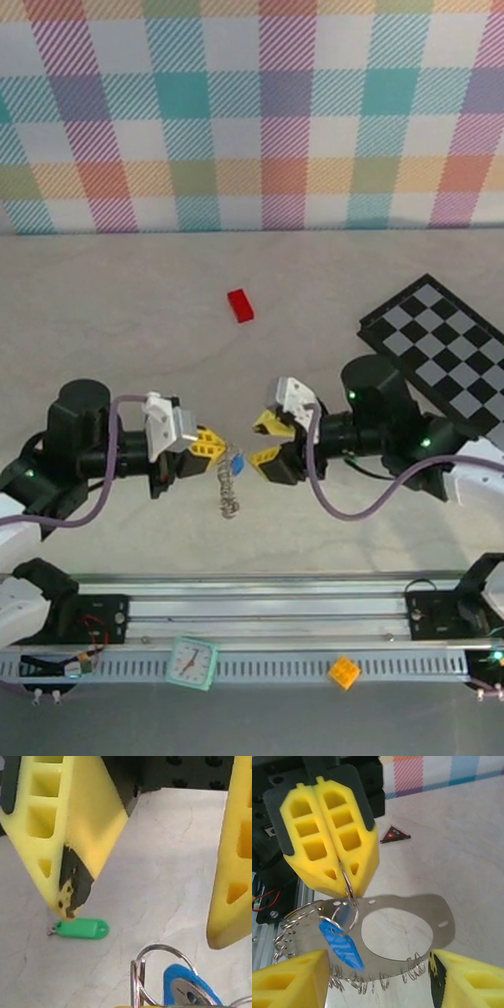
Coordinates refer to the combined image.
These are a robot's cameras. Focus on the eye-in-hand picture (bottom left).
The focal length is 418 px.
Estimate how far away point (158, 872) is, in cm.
43.9
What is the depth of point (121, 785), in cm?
16.4
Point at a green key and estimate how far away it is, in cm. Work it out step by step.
Pixel: (80, 929)
Endpoints: (50, 929), (109, 929)
Size in pixels = 109 - 50 = 59 px
Actual size: about 5.4 cm
Distance from the camera = focal length * actual size / size in pixels = 418 * 5.4 / 59 = 38.3 cm
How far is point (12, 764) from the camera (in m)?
0.13
